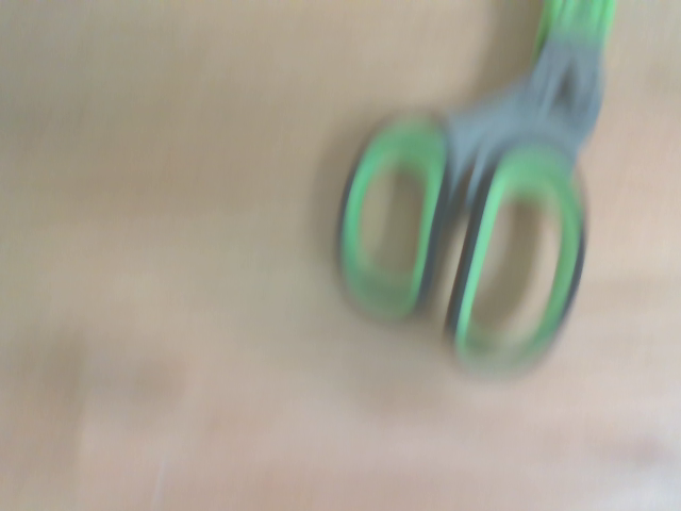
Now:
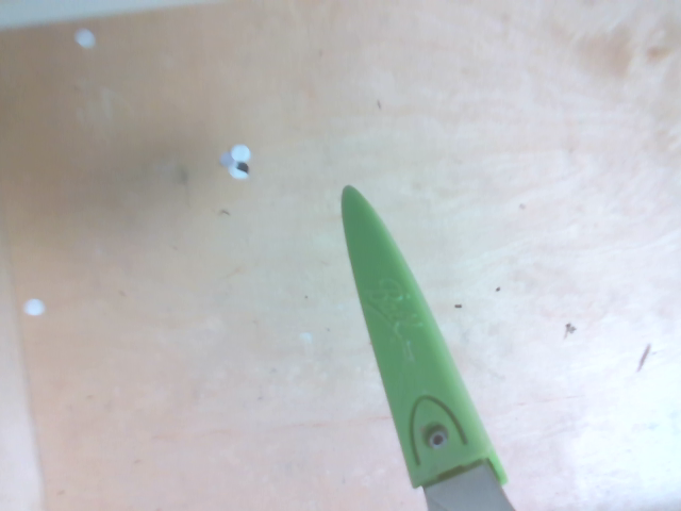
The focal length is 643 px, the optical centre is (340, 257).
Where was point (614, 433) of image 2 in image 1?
out of view
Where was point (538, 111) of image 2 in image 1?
out of view
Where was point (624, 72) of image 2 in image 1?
out of view
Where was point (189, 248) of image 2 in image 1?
out of view
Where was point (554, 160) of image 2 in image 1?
out of view
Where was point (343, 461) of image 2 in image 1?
out of view
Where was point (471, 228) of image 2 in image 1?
out of view
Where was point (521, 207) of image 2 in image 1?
out of view
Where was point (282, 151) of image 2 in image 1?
out of view
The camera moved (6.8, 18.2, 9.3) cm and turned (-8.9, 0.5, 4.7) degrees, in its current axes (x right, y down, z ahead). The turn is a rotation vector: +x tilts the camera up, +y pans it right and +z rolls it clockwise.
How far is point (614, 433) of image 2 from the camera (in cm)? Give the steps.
Match in image 1: out of view, so can't triangulate
Depth by eye ≈ 32.0 cm
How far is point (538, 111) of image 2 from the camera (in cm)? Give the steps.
Match in image 1: out of view, so can't triangulate
Depth by eye ≈ 31.4 cm
